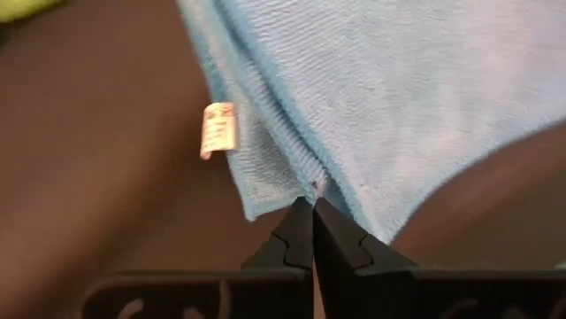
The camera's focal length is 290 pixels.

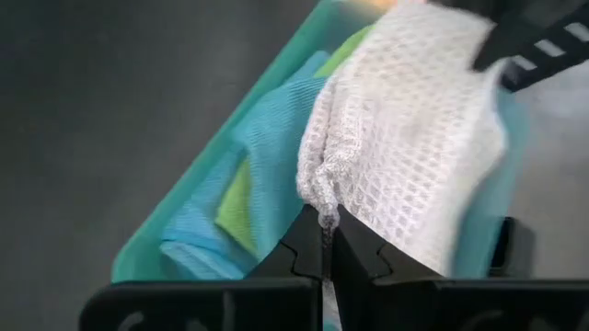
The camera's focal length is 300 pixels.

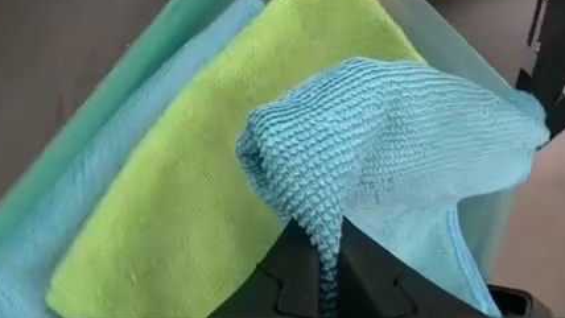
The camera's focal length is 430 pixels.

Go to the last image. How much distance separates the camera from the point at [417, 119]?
Roughly 13.0 centimeters
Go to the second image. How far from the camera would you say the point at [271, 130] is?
Roughly 17.9 centimeters
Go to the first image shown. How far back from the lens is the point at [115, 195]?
Roughly 14.4 centimeters
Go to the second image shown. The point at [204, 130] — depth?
Roughly 23.1 centimeters
